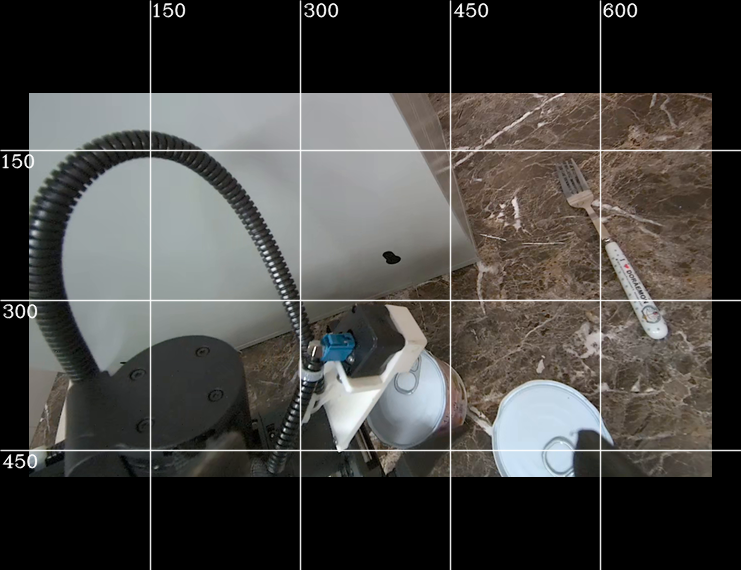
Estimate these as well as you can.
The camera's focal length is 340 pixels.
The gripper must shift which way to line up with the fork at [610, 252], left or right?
Right.
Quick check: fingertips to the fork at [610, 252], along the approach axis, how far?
20.3cm.
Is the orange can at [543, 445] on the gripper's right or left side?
Right.
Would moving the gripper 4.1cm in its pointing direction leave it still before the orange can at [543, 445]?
Yes.
